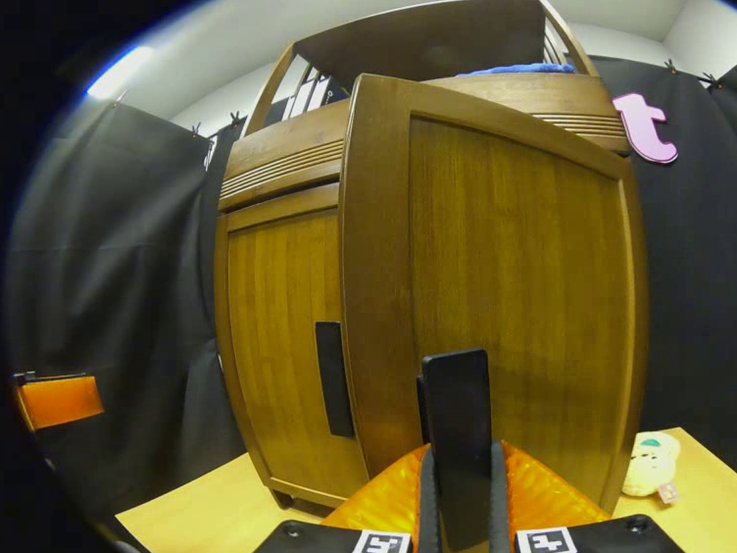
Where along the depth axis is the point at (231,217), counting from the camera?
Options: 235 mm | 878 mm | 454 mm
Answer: 454 mm
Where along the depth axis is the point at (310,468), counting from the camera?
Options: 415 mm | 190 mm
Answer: 415 mm
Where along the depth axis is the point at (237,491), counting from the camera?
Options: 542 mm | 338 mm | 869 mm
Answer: 542 mm
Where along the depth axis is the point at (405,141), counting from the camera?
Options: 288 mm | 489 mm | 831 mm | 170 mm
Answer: 170 mm
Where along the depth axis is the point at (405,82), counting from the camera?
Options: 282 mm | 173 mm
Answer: 173 mm
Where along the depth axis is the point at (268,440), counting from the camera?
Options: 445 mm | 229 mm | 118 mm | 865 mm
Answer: 445 mm
